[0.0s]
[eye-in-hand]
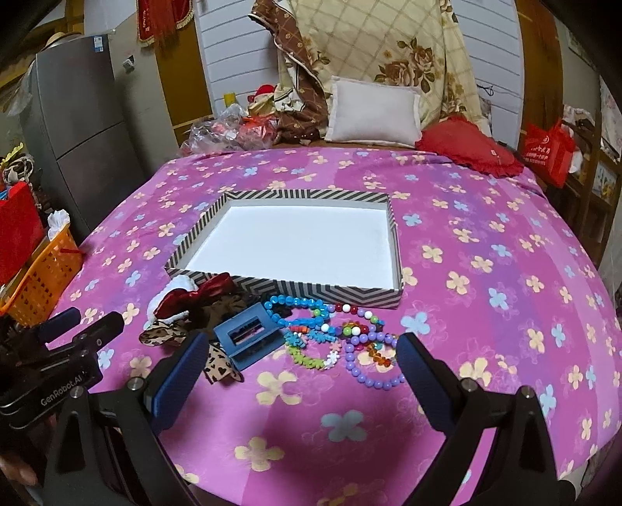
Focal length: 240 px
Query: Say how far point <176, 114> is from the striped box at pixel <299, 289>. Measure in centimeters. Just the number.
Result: 153.2
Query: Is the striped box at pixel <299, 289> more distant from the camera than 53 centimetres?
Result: no
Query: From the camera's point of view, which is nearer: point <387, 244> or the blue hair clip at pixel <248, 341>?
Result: blue hair clip at pixel <248, 341>
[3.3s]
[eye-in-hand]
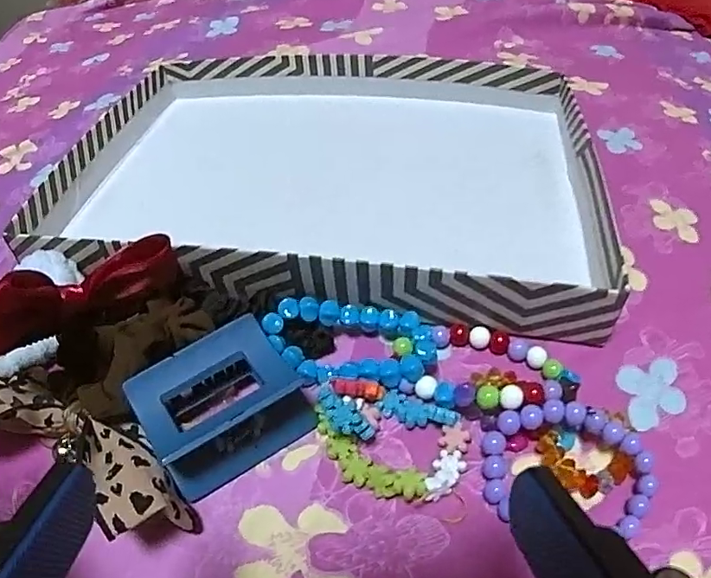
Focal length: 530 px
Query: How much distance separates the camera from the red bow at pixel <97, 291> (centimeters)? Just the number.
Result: 20.5
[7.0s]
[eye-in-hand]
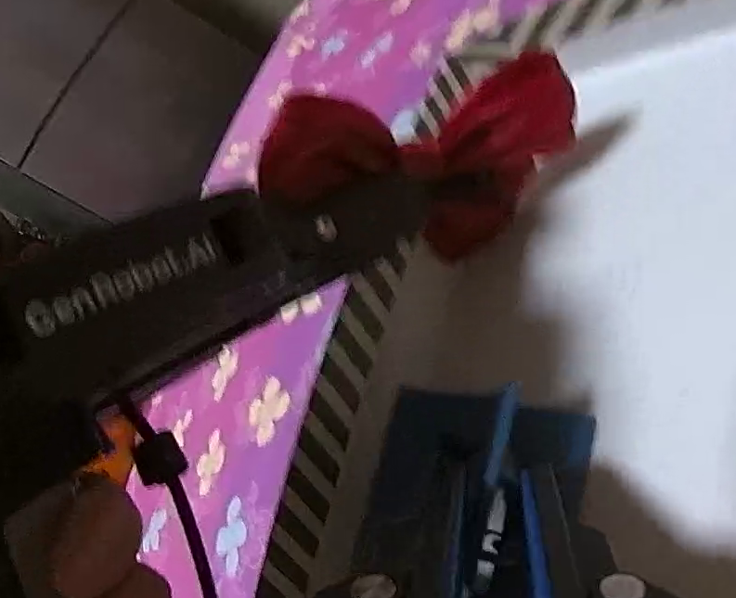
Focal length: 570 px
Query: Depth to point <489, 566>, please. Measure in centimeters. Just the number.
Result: 11.6
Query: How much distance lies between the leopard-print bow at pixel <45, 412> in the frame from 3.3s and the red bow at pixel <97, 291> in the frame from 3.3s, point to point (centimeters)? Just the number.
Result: 6.0
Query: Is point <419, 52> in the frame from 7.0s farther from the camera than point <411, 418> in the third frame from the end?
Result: yes
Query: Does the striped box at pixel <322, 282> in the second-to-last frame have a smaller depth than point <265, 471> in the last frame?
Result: yes
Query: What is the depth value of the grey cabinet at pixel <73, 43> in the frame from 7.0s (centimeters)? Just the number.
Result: 106.1
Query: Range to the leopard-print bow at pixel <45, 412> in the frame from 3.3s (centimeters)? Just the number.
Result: 19.9
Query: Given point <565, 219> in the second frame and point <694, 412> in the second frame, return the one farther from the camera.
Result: point <565, 219> in the second frame
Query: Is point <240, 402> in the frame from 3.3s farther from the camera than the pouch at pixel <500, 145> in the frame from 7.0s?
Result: yes
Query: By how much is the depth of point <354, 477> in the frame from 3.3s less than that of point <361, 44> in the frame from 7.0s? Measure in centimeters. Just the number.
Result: 28.6
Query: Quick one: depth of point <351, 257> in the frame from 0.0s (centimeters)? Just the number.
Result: 34.1
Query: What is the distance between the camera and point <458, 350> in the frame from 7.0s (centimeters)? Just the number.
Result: 18.9
